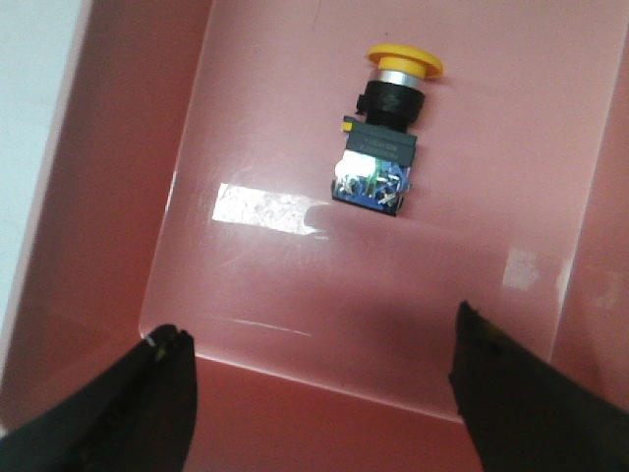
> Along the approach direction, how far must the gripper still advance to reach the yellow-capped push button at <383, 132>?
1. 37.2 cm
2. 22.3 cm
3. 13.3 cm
3. 13.3 cm
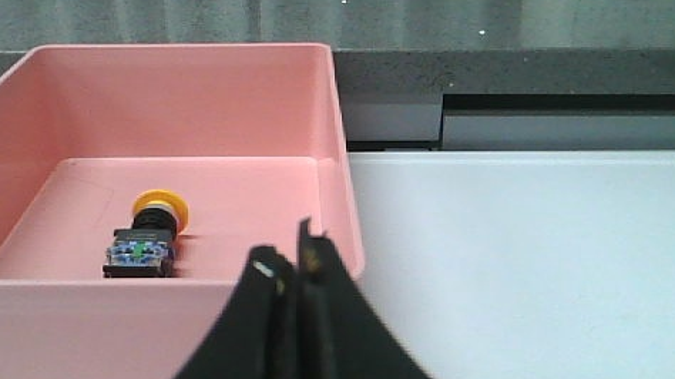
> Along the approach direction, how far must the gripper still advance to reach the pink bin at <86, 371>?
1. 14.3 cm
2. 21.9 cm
1. 14.3 cm
